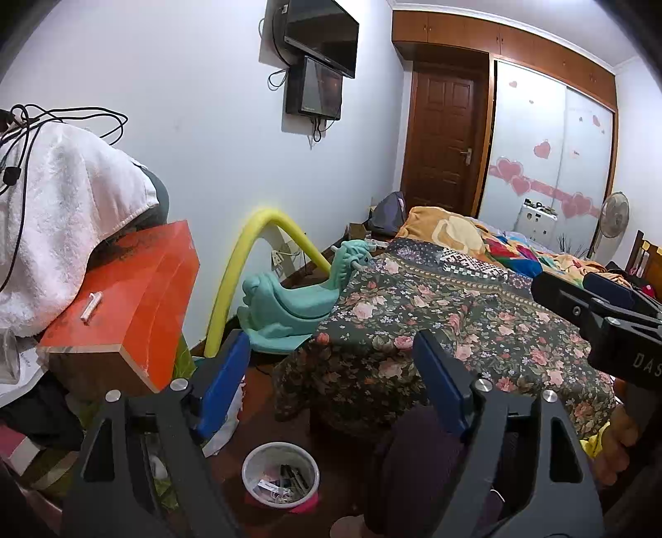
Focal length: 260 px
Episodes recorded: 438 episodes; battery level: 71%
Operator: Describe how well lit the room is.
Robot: Fairly bright, with darker areas near the floor
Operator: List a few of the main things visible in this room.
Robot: Bed, wardrobe, wall-mounted screen, fan, wooden door
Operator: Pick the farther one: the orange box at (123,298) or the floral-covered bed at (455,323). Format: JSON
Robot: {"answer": "floral-covered bed"}
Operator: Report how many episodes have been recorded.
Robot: 438 episodes have been recorded.
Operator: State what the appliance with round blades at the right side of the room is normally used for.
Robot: It is normally used to blow air around and cool people in the room.
